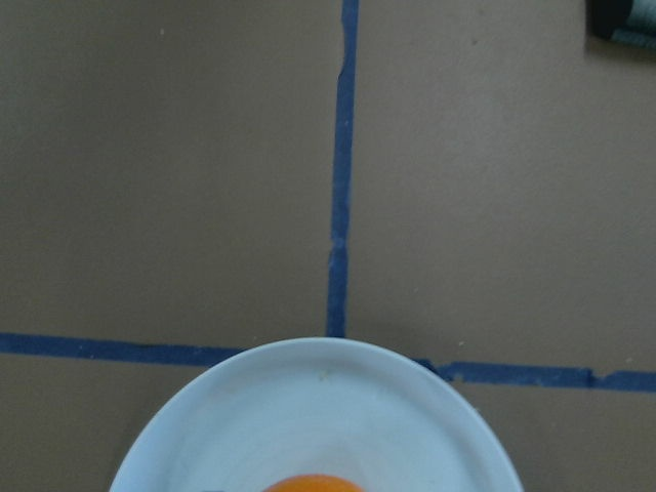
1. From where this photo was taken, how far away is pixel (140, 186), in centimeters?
25.8cm
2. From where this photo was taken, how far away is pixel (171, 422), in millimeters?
212mm
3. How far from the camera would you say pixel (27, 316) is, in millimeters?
242mm
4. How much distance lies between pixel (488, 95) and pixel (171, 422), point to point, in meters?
0.237m
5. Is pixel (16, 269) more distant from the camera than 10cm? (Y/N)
Y
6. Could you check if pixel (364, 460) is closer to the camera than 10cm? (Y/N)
N
